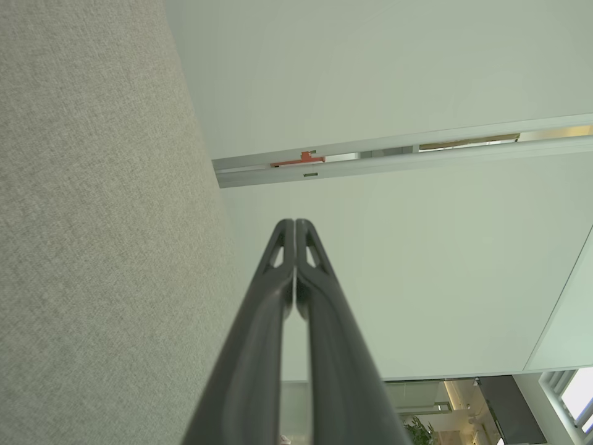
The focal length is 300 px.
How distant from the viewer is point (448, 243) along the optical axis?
85.1 cm

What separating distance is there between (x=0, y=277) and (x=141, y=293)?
0.336 feet

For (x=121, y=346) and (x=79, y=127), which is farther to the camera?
(x=121, y=346)

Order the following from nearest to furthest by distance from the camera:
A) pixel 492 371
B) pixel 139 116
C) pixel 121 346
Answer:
pixel 121 346, pixel 139 116, pixel 492 371

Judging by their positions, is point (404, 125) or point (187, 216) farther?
point (404, 125)

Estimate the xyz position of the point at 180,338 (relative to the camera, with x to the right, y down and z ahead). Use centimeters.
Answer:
(-10.5, 10.5, 27.3)

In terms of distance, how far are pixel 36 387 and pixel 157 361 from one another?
100 mm

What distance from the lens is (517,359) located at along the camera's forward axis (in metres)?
1.092

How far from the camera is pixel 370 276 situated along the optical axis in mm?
921

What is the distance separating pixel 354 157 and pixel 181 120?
49.7 cm

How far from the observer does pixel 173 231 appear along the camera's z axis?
27.8 centimetres

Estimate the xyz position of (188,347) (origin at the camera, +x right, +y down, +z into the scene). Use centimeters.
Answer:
(-10.3, 11.9, 28.6)

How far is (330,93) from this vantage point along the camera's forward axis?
656 millimetres

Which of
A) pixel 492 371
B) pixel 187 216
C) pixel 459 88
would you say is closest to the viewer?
pixel 187 216

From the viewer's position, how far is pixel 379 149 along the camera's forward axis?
28.49 inches

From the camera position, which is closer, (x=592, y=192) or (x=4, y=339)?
(x=4, y=339)

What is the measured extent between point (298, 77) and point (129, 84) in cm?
47.3

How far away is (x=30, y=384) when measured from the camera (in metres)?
0.140

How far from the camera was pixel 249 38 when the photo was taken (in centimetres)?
59.9

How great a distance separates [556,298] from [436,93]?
774 millimetres

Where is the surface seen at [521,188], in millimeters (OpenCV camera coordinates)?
(564, -87, 764)

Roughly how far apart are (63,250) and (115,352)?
0.079 m

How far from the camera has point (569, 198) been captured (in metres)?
0.773
